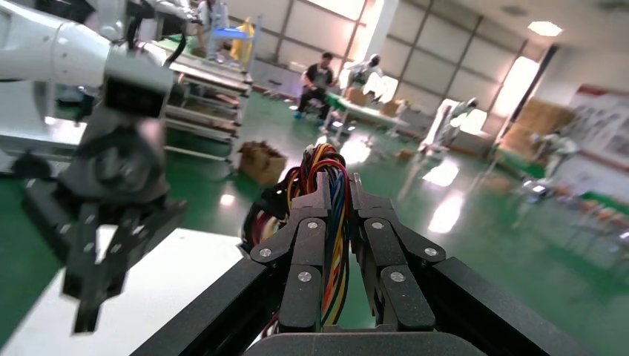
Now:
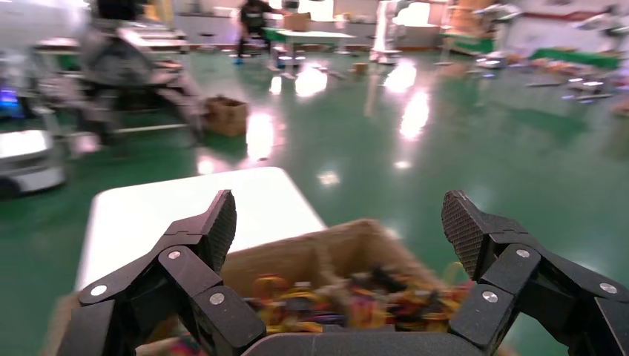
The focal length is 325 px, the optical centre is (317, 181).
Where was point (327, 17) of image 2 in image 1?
[387, 99]
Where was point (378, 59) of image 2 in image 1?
[425, 151]
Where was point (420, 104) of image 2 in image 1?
[454, 206]
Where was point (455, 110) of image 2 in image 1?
[489, 225]
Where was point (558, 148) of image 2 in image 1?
[595, 305]
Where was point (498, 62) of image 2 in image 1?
[543, 190]
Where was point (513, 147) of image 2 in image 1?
[544, 287]
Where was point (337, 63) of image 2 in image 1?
[385, 143]
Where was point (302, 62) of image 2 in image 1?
[352, 132]
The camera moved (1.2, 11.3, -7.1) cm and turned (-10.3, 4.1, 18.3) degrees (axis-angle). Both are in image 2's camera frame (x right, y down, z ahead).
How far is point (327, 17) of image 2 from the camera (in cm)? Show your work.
In image 1: (387, 99)
Lens distortion: small
Without the rotation = (387, 99) rotated by (10.3, -4.1, -18.3) degrees = (327, 20)
Shift in y = 20 - 17 = 3 px, too small to triangulate
Depth: about 711.0 cm
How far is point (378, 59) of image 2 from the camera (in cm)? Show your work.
In image 1: (425, 151)
Lens distortion: small
Without the rotation = (425, 151) rotated by (10.3, -4.1, -18.3) degrees = (380, 63)
Shift in y = 63 - 59 = 4 px, too small to triangulate
Depth: about 743.5 cm
